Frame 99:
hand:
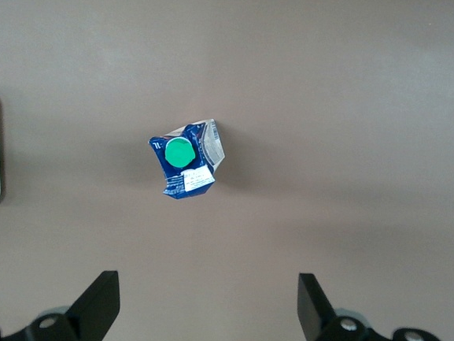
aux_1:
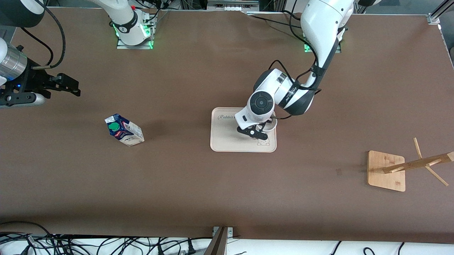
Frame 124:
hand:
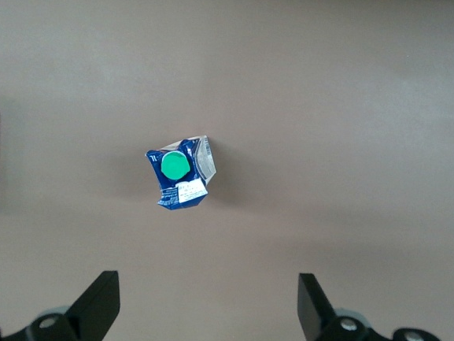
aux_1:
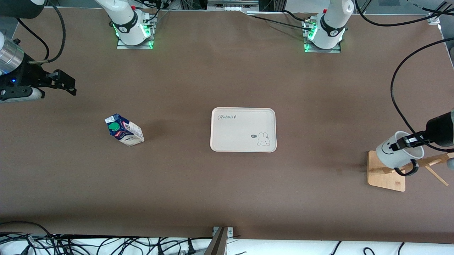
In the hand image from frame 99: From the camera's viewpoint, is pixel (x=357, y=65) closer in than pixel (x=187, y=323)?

Yes

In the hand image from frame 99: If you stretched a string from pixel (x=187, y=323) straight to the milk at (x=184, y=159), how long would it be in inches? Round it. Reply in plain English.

roughly 16 inches

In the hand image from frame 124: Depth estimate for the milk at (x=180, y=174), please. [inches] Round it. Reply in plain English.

It's about 14 inches away.

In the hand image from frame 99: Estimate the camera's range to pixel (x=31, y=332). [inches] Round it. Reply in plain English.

About 4 inches from the camera.

